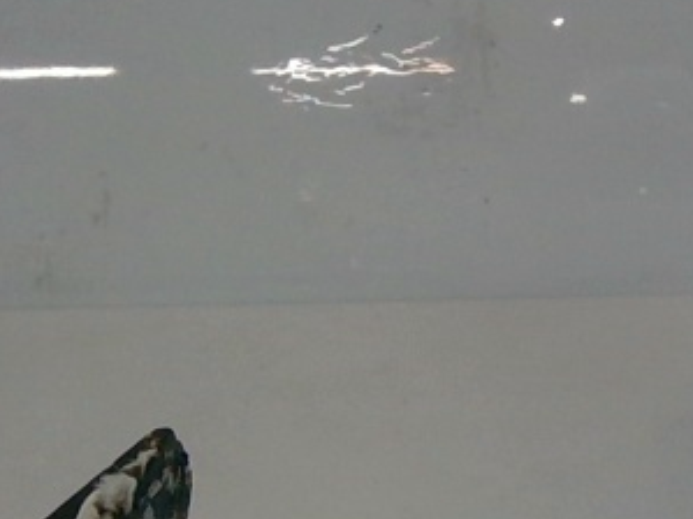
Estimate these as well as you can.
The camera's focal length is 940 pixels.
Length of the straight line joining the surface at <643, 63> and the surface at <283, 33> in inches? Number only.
9.5

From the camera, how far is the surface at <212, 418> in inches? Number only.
21.9

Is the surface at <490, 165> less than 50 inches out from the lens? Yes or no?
yes

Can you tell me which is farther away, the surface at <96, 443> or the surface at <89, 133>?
surface at <89, 133>

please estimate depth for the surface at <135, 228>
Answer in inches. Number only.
26.6

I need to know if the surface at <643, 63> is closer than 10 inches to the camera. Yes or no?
no

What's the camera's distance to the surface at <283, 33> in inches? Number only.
24.9

